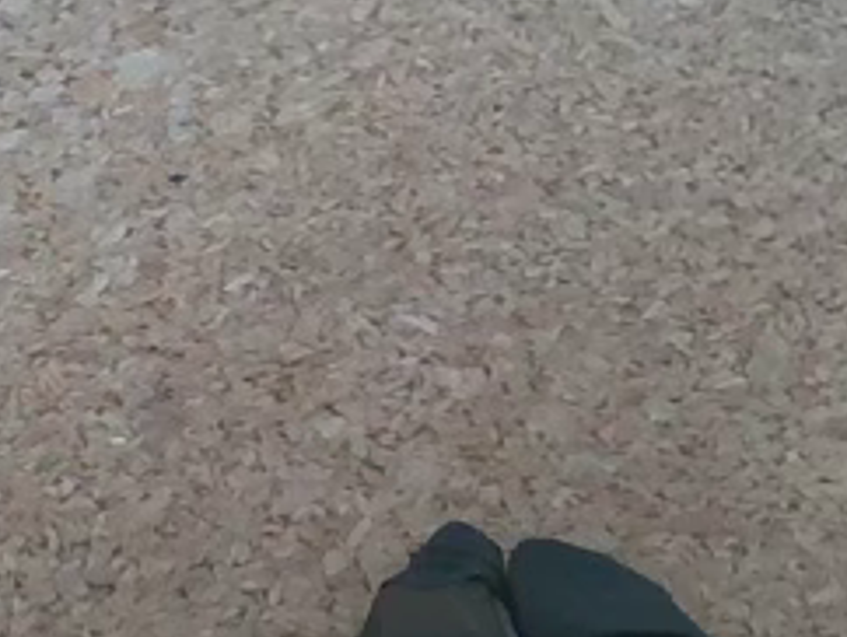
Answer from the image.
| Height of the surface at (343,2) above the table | 0.0 centimeters. |
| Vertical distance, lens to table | 9.5 centimeters. |
